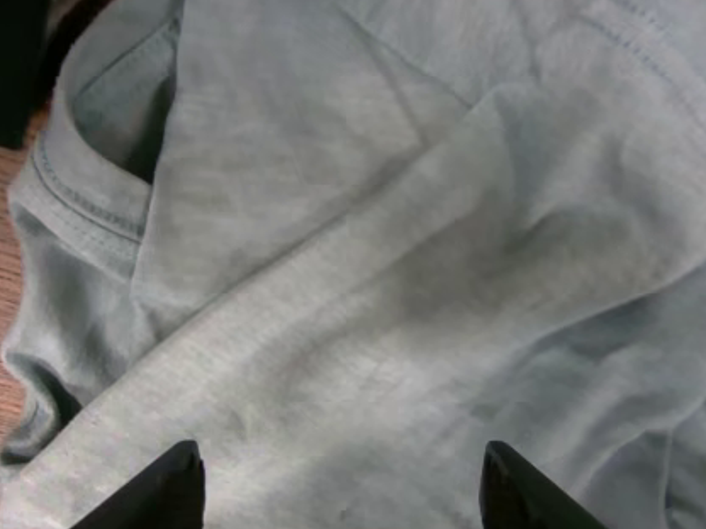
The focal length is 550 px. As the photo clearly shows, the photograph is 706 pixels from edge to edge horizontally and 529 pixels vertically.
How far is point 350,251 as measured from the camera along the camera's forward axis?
15.9 centimetres

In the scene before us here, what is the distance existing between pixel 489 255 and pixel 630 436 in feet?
0.259

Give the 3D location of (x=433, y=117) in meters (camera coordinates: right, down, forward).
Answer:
(0.023, -0.041, 0.155)

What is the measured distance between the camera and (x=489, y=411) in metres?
0.176

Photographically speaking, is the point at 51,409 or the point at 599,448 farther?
the point at 599,448

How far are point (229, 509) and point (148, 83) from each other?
0.128 metres

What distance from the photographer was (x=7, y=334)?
153mm

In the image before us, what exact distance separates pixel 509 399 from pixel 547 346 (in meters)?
0.021

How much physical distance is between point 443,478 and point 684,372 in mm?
85

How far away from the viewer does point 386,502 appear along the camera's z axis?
180mm

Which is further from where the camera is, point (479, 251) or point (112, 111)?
point (479, 251)

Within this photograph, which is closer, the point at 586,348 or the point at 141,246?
the point at 141,246

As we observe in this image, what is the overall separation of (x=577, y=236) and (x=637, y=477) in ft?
0.284

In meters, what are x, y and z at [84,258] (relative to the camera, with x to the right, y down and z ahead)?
(-0.075, -0.002, 0.152)

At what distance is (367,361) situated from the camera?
16.2 cm

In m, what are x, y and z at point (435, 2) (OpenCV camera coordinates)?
(0.022, -0.070, 0.148)

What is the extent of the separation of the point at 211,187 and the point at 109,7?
51mm

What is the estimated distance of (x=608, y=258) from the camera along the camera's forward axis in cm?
16.6

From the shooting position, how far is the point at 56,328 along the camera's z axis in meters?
0.153

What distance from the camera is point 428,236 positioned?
0.535 feet

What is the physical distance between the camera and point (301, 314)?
0.520 ft
